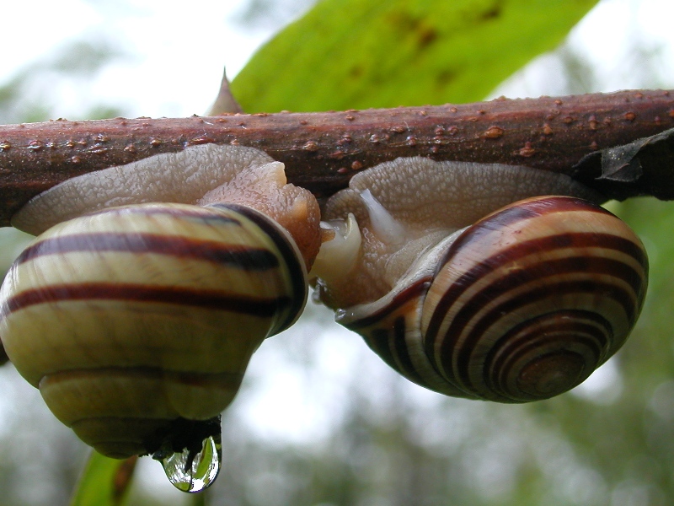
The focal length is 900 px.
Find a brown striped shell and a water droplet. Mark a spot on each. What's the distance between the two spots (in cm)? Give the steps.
Brown striped shell: at (500, 296), depth: about 5.9 cm
Water droplet: at (194, 466), depth: about 6.0 cm
Offset across the image: about 2.3 cm
Depth offset = 6.0 - 5.9 = 0.1 cm
Total distance = sqrt(offset across the image^2 + depth offset^2) = sqrt(2.3^2 + 0.1^2) = 2.3 cm
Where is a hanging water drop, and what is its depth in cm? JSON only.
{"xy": [190, 453], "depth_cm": 5.9}
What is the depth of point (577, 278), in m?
0.059
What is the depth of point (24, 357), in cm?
5.5
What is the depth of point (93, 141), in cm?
6.1
